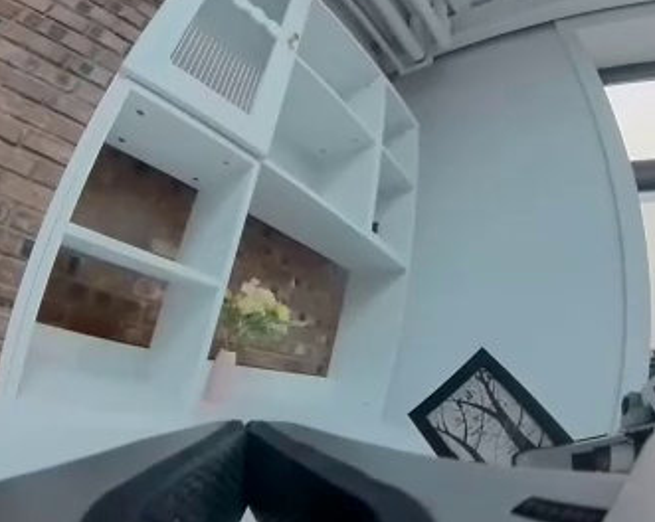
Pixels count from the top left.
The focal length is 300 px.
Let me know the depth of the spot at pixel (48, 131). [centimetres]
It's about 44.4 cm away.
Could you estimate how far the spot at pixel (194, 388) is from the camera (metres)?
That's 0.428 m.
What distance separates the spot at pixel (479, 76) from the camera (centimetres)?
Around 148.7 cm.
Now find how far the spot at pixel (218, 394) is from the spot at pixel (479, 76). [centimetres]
It's about 191.8 cm.
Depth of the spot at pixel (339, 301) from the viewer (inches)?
I'd say 51.3 in.
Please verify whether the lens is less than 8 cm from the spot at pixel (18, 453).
No.
